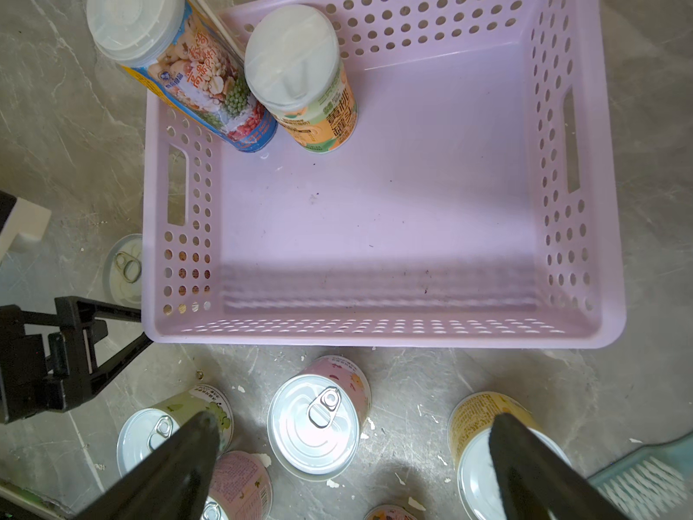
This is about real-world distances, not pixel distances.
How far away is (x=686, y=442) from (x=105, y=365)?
448mm

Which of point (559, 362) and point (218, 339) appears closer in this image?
point (218, 339)

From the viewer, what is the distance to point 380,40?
26.2 cm

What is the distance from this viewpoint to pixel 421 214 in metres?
0.278

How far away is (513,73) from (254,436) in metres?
0.413

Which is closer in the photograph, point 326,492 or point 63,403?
point 63,403

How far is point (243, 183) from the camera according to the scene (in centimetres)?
31.9

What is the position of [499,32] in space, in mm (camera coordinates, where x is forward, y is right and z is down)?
(255, 133, -185)

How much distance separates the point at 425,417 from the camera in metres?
0.267

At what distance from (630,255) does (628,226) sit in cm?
2.3

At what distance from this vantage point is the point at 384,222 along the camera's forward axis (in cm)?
28.5

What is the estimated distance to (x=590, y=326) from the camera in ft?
0.597

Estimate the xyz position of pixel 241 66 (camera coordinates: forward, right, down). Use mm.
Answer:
(245, -88, -152)

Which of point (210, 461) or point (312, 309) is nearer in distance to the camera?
point (210, 461)

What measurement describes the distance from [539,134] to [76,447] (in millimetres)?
574

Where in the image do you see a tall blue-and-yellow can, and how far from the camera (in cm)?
(193, 76), 21.6 cm

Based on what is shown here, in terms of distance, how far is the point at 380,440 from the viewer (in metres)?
0.274

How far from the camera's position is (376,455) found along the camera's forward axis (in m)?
0.274

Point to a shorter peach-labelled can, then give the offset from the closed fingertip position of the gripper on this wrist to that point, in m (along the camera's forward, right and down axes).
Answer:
[301,76], offset (0.125, -0.034, -0.179)
